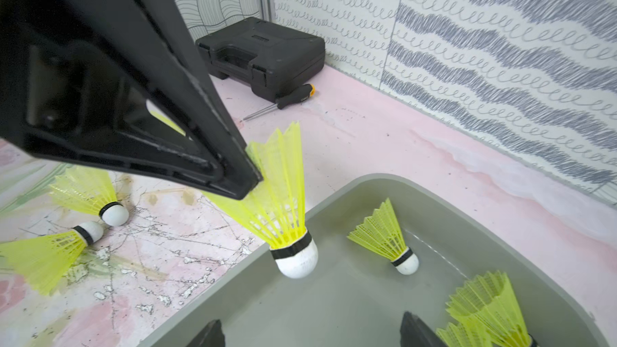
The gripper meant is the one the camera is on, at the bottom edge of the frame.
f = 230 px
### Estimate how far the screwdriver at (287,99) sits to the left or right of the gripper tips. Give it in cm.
left: 5.0

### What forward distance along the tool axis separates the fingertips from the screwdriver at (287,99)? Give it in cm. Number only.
42.7

